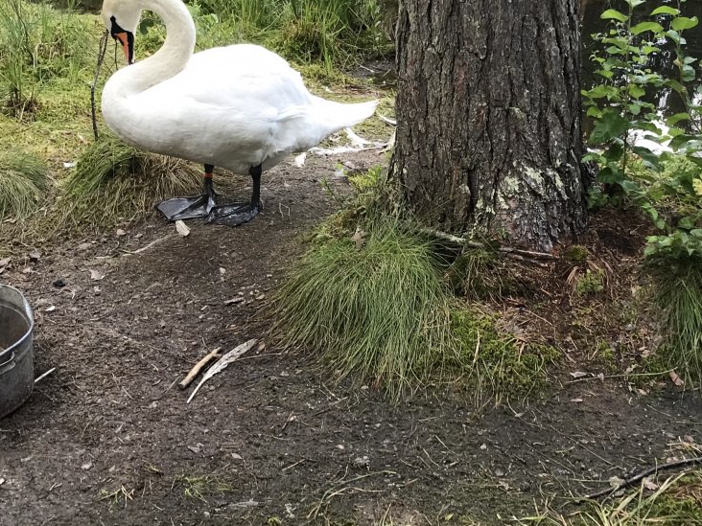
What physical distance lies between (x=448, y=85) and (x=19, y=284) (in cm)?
178

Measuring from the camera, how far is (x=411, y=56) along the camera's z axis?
132 inches

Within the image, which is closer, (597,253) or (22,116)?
(597,253)

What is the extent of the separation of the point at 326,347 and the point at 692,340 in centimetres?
114

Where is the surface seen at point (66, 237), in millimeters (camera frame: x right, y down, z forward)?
(-1148, -108, 4267)

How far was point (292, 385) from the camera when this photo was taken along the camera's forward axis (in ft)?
10.7

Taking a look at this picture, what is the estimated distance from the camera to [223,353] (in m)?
3.43

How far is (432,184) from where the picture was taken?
3.46 meters

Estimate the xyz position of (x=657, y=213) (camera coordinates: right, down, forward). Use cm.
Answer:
(102, -17, 344)

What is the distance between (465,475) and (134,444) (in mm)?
941

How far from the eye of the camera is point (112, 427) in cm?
310

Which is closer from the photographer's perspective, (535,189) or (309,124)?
(535,189)

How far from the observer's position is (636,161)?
13.0 ft

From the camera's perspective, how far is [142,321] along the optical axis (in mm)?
3651

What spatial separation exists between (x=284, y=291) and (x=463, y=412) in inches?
32.5

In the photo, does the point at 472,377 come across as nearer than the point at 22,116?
Yes

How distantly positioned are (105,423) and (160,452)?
241mm

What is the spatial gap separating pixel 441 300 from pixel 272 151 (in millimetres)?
1144

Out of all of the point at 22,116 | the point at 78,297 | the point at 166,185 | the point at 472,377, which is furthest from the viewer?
the point at 22,116

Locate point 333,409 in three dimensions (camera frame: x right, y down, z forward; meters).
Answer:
(-0.05, 0.43, 3.14)

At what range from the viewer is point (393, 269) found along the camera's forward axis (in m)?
3.36

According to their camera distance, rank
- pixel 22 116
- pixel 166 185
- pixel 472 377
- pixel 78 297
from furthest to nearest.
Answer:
pixel 22 116 > pixel 166 185 > pixel 78 297 > pixel 472 377

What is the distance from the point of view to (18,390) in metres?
3.11
